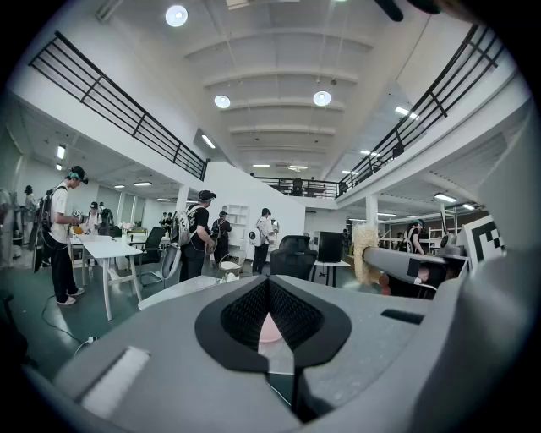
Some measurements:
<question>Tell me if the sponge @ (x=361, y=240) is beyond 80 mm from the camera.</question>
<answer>Yes</answer>
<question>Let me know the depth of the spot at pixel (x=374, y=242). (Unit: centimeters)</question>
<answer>About 15.1 cm</answer>
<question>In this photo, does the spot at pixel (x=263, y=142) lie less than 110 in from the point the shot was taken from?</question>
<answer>No</answer>
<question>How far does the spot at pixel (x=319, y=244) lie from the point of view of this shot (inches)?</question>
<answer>About 73.5 in</answer>
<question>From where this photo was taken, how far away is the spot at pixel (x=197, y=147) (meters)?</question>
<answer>About 4.394 m</answer>
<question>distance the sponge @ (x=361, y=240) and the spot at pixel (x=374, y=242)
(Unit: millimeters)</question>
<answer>About 22 mm</answer>
